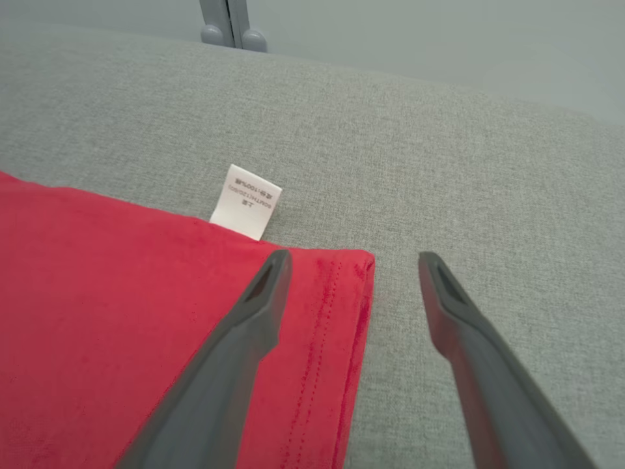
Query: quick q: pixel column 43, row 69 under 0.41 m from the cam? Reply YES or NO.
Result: YES
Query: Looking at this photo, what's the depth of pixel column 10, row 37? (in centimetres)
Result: roughly 27.5 cm
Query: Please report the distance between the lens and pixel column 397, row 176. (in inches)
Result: roughly 7.8 in
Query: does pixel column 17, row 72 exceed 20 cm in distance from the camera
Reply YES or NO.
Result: YES
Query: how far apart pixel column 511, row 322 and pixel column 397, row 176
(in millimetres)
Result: roughly 103 mm
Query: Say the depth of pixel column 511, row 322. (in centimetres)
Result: roughly 15.1 cm
